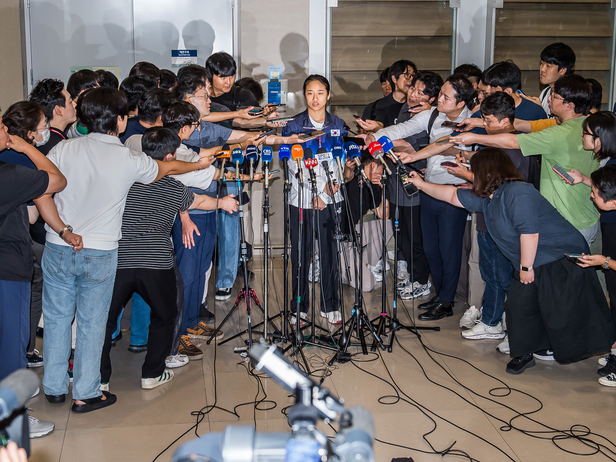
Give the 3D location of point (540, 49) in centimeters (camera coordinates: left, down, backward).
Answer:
(-230, -179, -647)

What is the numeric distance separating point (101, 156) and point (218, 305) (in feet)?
7.12

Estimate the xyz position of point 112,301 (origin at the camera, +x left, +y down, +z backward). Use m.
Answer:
(0.96, 0.35, -3.24)

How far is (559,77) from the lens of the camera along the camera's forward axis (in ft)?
15.0

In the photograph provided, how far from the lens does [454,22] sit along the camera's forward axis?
249 inches

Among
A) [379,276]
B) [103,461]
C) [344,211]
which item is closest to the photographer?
[103,461]

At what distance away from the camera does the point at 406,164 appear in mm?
4623

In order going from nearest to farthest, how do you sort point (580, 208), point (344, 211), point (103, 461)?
point (103, 461)
point (580, 208)
point (344, 211)

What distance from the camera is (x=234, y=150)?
3.53 m

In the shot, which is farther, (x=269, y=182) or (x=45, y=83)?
(x=269, y=182)

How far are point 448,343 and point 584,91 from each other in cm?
171

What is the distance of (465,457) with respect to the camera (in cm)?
277

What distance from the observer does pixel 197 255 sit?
3995 millimetres

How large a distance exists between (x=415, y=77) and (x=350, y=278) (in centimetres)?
158

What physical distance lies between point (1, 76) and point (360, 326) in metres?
4.32

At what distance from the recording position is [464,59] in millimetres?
6357

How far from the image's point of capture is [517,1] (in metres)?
6.32

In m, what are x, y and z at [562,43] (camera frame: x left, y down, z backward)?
(-1.85, -1.36, -4.76)

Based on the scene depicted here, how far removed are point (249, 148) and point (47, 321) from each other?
1369mm

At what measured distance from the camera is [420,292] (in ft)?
16.4

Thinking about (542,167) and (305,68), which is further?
(305,68)

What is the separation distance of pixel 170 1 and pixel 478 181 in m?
3.93

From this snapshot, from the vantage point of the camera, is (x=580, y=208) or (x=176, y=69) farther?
(x=176, y=69)
